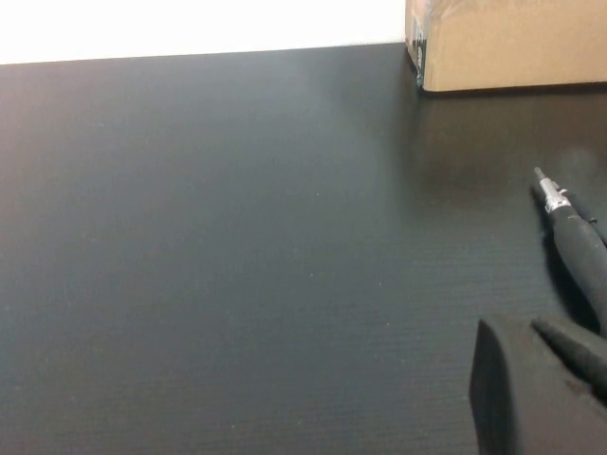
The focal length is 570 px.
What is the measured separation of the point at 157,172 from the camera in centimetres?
43.2

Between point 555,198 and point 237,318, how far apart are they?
20.8 centimetres

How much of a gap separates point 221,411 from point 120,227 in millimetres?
163

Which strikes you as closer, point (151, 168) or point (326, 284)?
point (326, 284)

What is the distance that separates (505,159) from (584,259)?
0.125 meters

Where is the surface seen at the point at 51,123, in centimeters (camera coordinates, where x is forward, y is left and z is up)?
(49.7, 21.3, 10.0)

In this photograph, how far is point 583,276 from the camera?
307mm

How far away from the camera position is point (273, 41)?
1.901 feet

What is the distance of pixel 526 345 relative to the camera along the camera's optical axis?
99mm

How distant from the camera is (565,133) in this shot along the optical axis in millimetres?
438

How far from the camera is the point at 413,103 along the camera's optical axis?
48.6 cm

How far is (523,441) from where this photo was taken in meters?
0.074

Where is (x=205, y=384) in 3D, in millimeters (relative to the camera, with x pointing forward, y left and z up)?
(287, 47, -72)

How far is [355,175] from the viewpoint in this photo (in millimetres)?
412

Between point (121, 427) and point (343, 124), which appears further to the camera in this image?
point (343, 124)

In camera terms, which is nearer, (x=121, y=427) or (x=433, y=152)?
(x=121, y=427)

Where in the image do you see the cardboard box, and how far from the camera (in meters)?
(512, 44), 0.449 meters

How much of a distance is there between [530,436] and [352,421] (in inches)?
7.96
